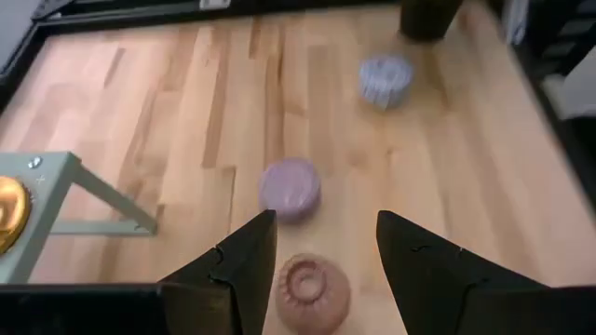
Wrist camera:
Less than 200 mm from the camera: is that where pixel x=451, y=127 is?
=> Nope
What is the distance between the camera and pixel x=19, y=189?
=> 190 mm
what's the real distance pixel x=435, y=194 to pixel x=19, y=189
=> 341 mm
Work out how far pixel x=304, y=194 is from pixel x=168, y=222.
=> 145 mm
